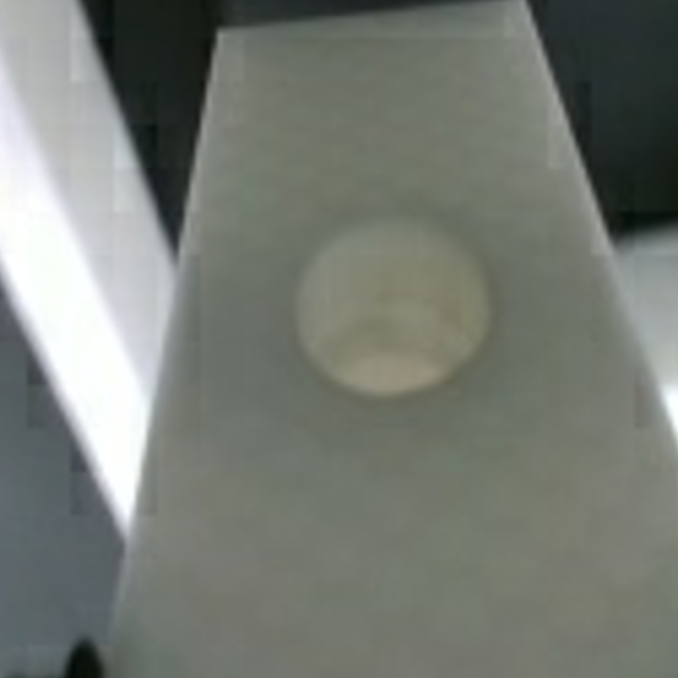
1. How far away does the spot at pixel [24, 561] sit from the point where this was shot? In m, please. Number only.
0.307
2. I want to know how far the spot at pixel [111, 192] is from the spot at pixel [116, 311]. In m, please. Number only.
0.016
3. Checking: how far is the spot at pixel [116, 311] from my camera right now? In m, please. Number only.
0.210
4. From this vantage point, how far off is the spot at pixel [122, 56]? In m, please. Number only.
0.208
